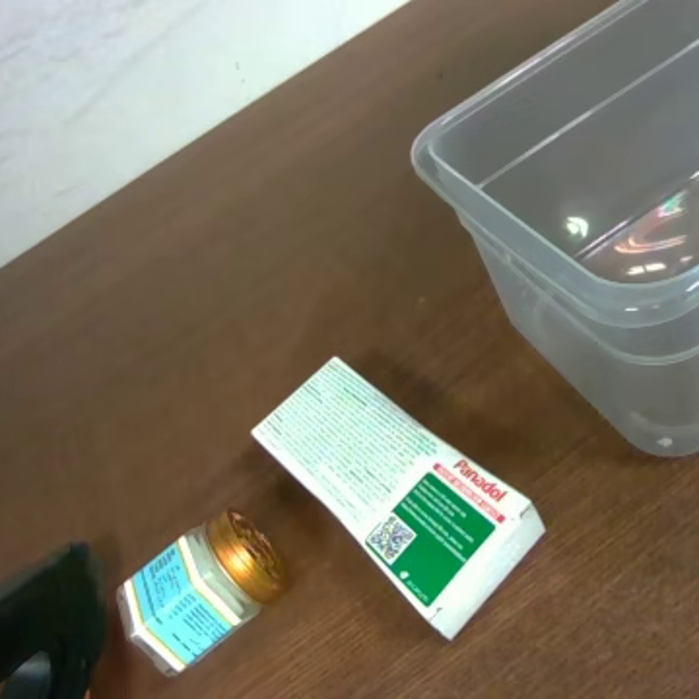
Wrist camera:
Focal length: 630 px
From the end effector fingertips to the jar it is 154 millimeters.
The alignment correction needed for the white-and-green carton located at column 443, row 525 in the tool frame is 10 millimeters to the right and 74 millimeters down.
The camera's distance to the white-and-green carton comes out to 212 millimeters.
